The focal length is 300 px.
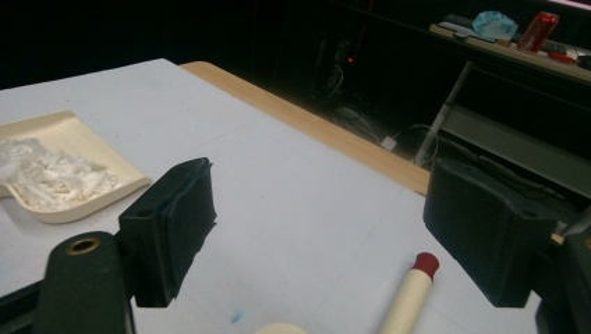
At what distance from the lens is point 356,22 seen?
72.66 inches

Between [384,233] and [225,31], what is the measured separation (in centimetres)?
140.6

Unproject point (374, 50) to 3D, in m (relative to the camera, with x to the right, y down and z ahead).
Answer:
(0.485, -0.712, 1.851)

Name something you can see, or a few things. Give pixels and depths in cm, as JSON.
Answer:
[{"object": "dustpan", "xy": [77, 178], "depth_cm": 29.0}]

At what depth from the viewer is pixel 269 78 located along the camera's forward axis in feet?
5.093

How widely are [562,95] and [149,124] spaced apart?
5.095ft

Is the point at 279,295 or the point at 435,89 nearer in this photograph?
the point at 279,295

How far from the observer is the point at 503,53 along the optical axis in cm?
92.1

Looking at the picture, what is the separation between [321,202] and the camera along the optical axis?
0.356 m

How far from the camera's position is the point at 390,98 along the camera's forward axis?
1839 mm

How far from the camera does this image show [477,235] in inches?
3.08

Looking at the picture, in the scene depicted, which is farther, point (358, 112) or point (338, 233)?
point (358, 112)

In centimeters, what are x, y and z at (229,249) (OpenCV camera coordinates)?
(-6.1, 7.8, 28.4)

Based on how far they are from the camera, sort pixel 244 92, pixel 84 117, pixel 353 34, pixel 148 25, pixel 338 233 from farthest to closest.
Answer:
1. pixel 353 34
2. pixel 148 25
3. pixel 244 92
4. pixel 84 117
5. pixel 338 233

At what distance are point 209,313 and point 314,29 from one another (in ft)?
4.754

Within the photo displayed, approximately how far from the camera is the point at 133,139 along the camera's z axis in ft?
1.264

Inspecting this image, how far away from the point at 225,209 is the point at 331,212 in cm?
11.8

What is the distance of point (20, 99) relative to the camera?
0.412m
